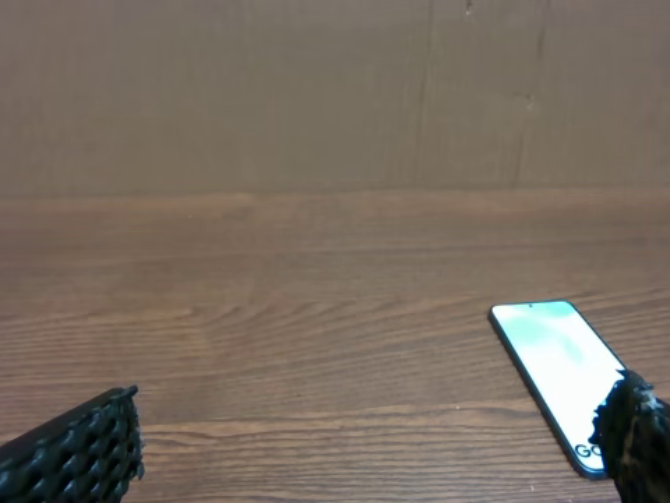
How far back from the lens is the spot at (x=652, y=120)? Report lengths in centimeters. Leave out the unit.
59.7
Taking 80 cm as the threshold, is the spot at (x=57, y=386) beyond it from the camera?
No.
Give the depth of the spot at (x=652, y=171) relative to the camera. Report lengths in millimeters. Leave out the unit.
631
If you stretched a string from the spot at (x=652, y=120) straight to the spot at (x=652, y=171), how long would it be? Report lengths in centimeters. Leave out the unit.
7.5
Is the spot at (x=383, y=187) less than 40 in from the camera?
Yes.
